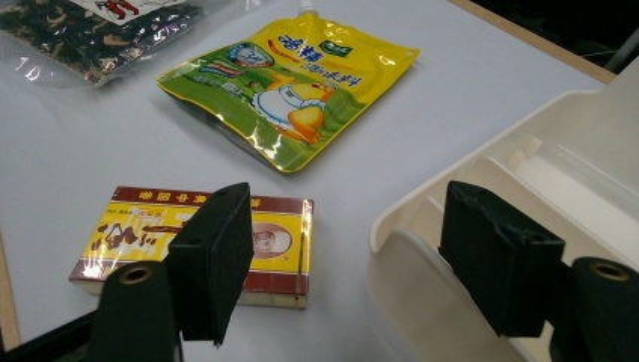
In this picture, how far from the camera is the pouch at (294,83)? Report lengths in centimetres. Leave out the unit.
27.1
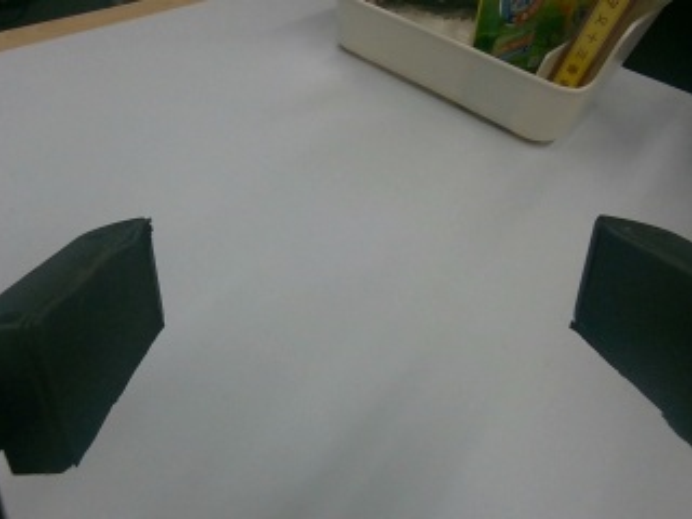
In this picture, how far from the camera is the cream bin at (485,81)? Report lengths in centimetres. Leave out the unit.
34.6
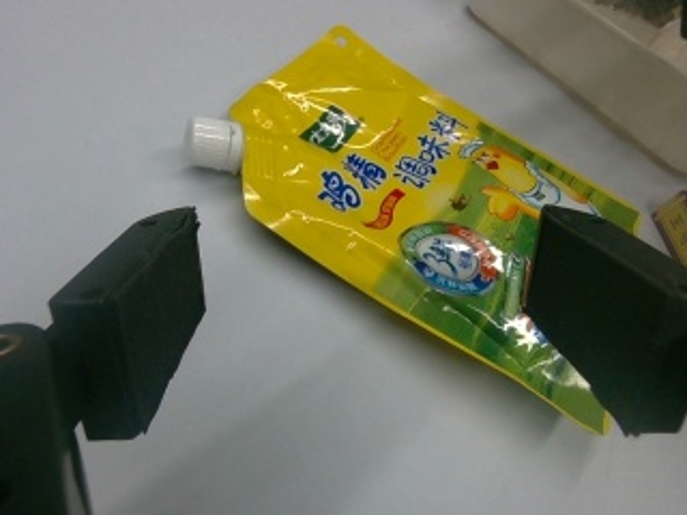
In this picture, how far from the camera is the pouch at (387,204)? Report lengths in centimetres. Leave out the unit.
21.1
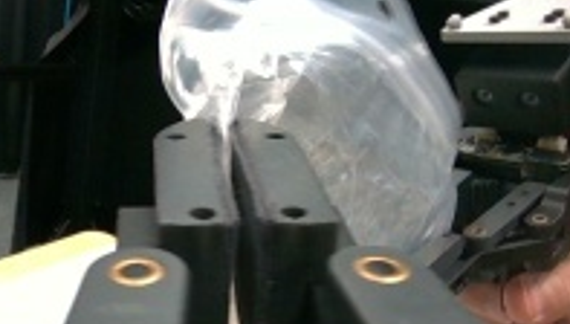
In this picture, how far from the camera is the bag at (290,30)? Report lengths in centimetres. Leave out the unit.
14.8
